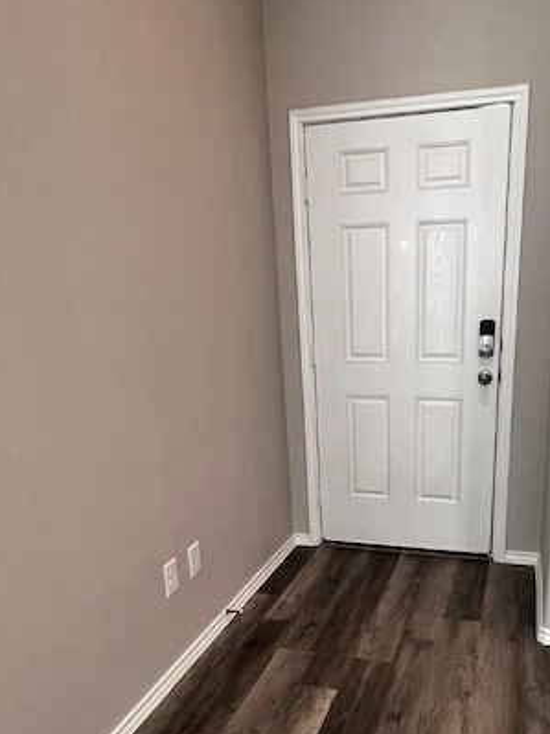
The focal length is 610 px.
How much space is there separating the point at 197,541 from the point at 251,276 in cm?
117

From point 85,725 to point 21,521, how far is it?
0.65 m

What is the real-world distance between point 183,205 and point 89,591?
1.31 meters

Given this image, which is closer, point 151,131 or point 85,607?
point 85,607

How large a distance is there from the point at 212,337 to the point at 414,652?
4.62 feet

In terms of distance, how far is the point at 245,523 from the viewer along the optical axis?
8.63ft

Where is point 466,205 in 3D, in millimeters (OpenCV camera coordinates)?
(841, -661, 2733)

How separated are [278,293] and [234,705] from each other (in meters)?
1.88

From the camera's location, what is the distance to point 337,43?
2.89m

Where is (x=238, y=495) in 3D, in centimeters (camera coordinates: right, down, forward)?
(-15, 57, 258)

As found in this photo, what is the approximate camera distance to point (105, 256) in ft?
6.12

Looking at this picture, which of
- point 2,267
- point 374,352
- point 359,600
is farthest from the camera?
point 374,352

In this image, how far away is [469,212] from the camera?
2.73 meters

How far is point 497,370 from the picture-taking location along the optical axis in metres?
2.71

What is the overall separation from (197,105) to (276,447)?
4.75 ft

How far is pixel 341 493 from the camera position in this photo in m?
3.09

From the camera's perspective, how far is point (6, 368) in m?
1.51

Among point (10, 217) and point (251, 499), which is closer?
point (10, 217)

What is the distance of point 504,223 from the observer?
2672mm

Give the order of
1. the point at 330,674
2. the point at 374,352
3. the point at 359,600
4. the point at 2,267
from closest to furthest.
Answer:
the point at 2,267
the point at 330,674
the point at 359,600
the point at 374,352

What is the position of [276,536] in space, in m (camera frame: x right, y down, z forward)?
(0.02, 0.87, 2.96)

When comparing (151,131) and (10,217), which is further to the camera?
(151,131)

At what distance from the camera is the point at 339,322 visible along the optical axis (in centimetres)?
300
